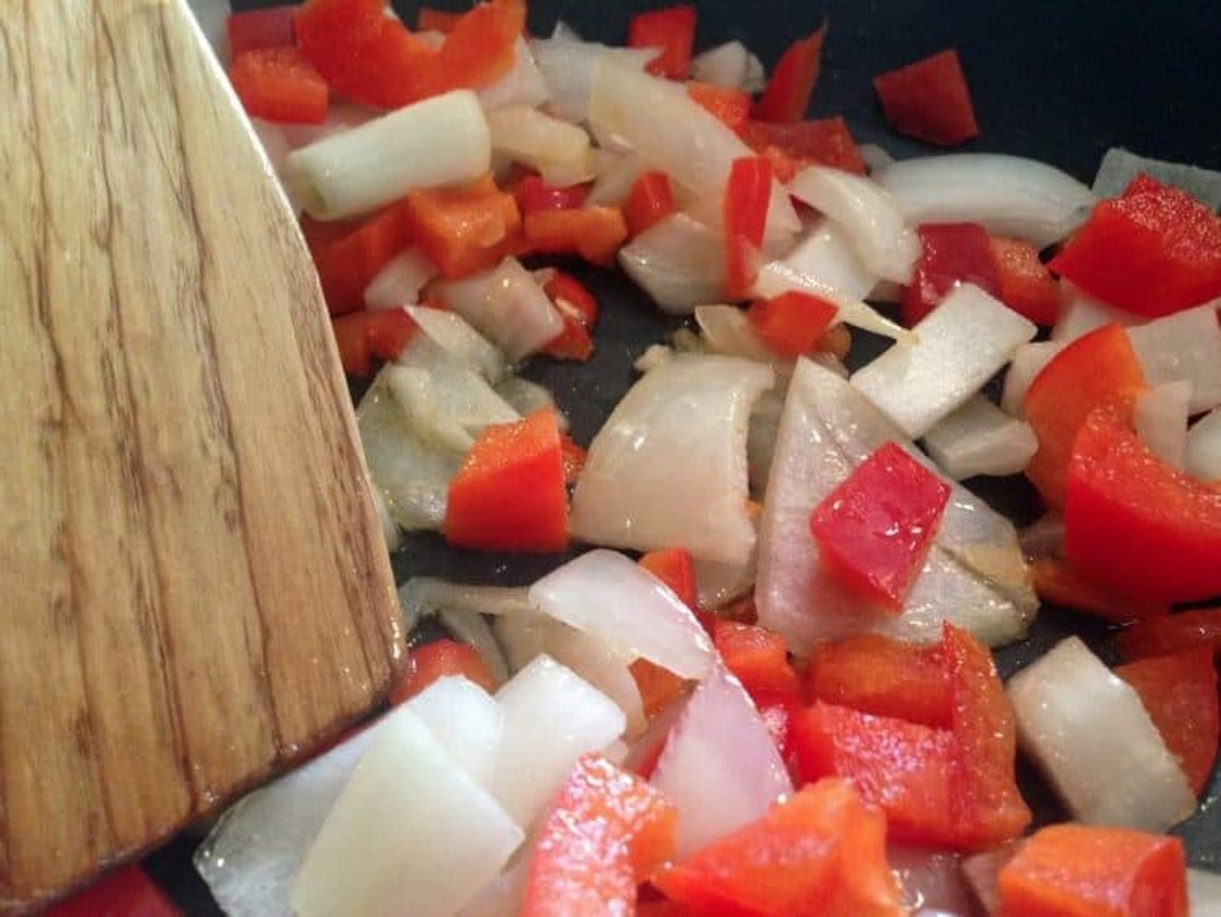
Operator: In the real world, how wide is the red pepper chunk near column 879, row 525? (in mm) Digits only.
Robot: 16
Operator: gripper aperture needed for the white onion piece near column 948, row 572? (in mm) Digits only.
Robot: 34
